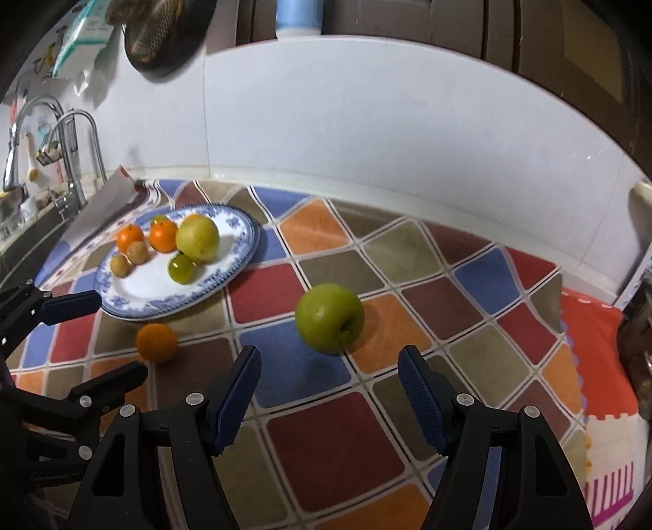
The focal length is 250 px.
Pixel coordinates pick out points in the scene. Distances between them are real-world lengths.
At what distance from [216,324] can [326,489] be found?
15.2cm

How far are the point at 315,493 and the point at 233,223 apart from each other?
296 millimetres

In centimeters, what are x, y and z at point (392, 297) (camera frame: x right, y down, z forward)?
(6.0, 1.6, 23.4)

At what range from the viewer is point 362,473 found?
118 millimetres

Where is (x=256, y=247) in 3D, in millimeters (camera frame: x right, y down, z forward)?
(-78, -36, 259)

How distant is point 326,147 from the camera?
273mm

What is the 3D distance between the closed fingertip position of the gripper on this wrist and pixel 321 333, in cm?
3.3

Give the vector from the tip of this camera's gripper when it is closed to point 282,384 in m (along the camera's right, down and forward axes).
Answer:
(-0.034, 0.035, 0.033)

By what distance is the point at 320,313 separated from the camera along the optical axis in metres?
0.162

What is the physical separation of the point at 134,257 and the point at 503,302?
42.5 cm

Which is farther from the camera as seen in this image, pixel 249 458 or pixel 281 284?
pixel 281 284

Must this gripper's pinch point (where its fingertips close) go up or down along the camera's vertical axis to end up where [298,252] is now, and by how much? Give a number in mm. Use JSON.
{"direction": "up", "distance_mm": 67}

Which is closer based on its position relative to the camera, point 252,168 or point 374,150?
point 374,150

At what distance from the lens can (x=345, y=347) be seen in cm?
17.0

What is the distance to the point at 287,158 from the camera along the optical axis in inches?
11.69

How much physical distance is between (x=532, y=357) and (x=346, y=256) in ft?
0.752

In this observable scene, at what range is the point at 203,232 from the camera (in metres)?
0.223

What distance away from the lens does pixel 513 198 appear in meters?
0.229

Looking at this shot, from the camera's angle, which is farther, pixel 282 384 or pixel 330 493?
pixel 282 384

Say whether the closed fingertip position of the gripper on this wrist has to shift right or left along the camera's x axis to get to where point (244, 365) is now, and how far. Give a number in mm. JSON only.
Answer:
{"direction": "left", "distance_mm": 37}

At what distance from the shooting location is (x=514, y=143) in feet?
0.623

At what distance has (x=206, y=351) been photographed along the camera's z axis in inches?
6.85

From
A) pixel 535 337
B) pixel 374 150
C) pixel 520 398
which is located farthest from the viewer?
pixel 374 150

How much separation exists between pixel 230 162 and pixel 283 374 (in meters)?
0.310

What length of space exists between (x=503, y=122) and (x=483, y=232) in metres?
0.135

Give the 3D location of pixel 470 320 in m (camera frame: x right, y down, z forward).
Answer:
(0.137, 0.039, 0.215)

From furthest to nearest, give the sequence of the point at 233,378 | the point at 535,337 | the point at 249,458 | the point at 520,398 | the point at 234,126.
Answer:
the point at 234,126 > the point at 535,337 > the point at 520,398 > the point at 249,458 > the point at 233,378
